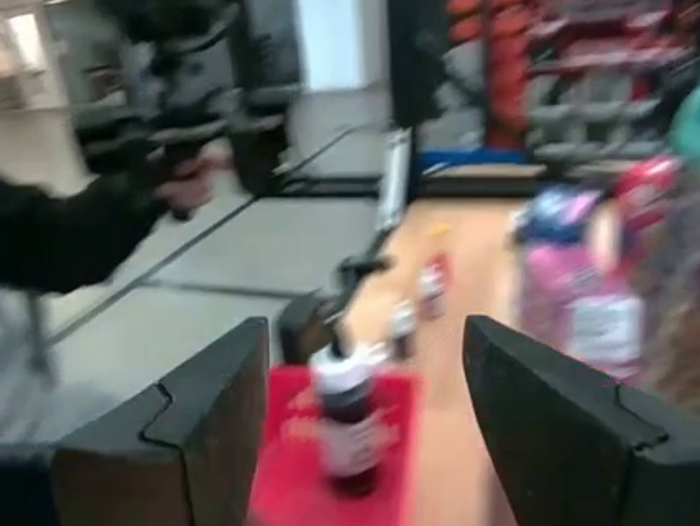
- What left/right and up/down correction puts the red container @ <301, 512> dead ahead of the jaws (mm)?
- left 18 millimeters, down 212 millimeters
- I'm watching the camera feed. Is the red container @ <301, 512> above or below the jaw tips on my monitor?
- below
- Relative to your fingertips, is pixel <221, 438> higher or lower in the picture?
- lower
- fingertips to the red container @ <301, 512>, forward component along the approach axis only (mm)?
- 152 millimeters
